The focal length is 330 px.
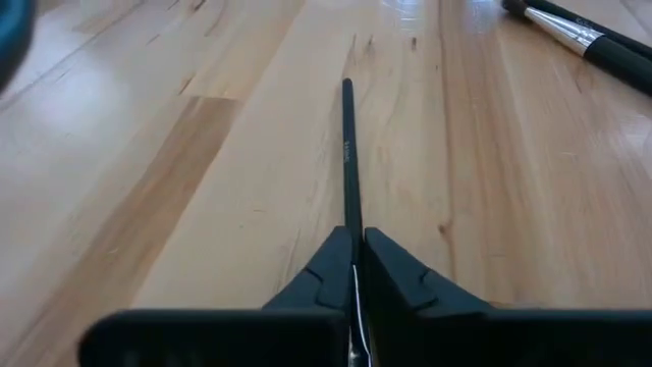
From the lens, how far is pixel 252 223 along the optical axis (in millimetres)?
121

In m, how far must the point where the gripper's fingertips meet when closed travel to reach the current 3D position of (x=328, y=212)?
0.019

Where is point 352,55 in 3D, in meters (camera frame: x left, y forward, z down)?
(-0.014, 0.190, -0.076)

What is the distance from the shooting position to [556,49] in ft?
0.617

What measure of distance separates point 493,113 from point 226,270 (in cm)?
13.5

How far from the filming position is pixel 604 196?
12.3 cm

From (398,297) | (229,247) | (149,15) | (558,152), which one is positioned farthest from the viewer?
(149,15)

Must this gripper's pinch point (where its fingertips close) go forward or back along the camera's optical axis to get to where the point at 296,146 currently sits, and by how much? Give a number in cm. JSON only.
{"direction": "forward", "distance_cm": 3.6}

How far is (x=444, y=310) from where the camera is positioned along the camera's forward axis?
5.7 cm

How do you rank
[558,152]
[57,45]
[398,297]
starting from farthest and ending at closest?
1. [57,45]
2. [558,152]
3. [398,297]

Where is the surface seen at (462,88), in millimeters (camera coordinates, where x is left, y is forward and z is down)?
(-68, 168, -50)

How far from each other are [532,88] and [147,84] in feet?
0.667

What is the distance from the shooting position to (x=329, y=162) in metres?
0.139

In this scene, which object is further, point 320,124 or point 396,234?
point 320,124

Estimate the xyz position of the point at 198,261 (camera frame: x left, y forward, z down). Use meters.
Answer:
(0.044, 0.112, 0.026)

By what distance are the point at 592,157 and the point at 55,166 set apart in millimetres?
229

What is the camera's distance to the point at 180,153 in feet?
0.477

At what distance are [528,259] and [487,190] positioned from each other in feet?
0.097

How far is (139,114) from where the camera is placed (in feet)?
0.537

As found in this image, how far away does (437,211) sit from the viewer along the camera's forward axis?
121 millimetres

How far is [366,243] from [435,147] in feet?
0.227

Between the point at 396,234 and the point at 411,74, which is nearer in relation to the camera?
the point at 396,234

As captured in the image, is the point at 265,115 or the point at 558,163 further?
the point at 265,115

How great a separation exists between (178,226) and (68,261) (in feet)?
0.125

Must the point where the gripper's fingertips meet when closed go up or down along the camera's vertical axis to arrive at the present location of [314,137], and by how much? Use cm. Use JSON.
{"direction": "up", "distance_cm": 4.1}

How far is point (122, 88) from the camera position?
17.8 centimetres

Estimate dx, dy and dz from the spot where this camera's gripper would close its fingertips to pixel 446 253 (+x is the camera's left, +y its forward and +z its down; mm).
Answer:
(-30, 1, 3)
